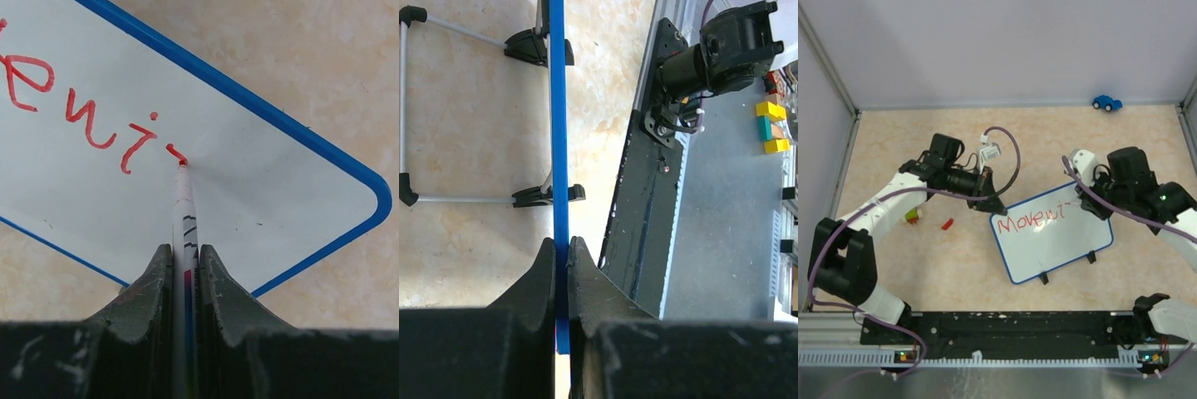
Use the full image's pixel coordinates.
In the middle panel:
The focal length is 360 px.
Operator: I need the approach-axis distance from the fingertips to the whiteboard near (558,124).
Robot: I'd say 2.9 centimetres.
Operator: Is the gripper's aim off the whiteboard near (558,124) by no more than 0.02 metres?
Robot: no
